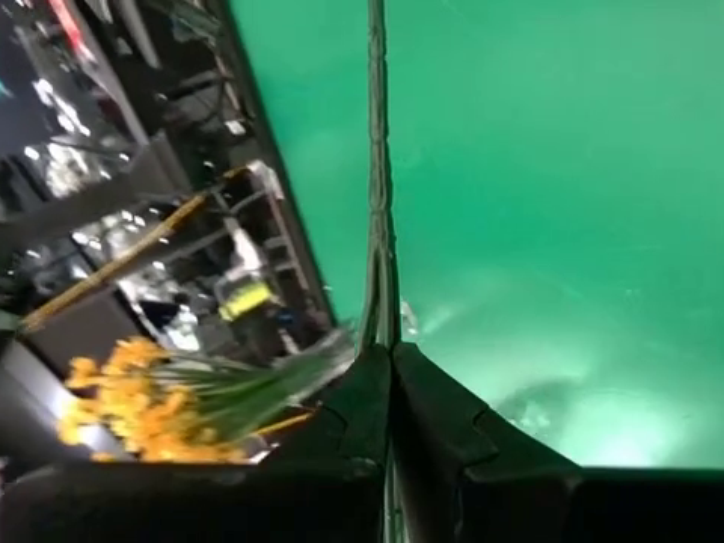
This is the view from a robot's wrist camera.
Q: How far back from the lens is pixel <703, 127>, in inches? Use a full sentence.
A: In this image, the depth of pixel <703, 127> is roughly 6.5 inches.
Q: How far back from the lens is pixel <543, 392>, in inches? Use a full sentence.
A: In this image, the depth of pixel <543, 392> is roughly 13.1 inches.
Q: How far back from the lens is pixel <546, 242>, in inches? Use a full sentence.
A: In this image, the depth of pixel <546, 242> is roughly 10.2 inches.
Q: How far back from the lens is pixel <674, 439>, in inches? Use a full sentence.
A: In this image, the depth of pixel <674, 439> is roughly 9.7 inches.
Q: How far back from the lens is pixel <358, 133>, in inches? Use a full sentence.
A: In this image, the depth of pixel <358, 133> is roughly 15.5 inches.
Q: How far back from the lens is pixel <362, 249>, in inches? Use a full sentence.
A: In this image, the depth of pixel <362, 249> is roughly 20.7 inches.
